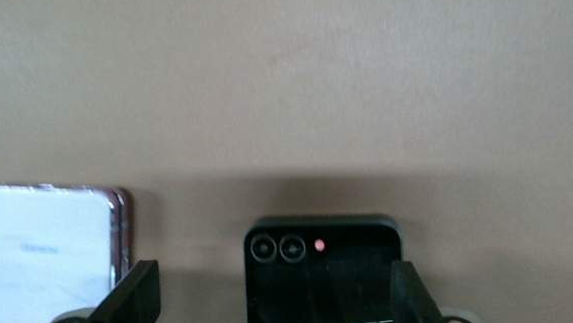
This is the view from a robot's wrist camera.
Prompt: Drawing a vertical line through the pale-lilac phone seen at (44, 263), how many of the black phone seen at (323, 280) and the pale-lilac phone seen at (44, 263) lie strictly to its right in the picture: none or one?
Response: one

Prompt: To pass between the pale-lilac phone seen at (44, 263) and the black phone seen at (323, 280) without going around either, which side of the black phone seen at (323, 280) should the fingers skim past, right or left?
Response: left

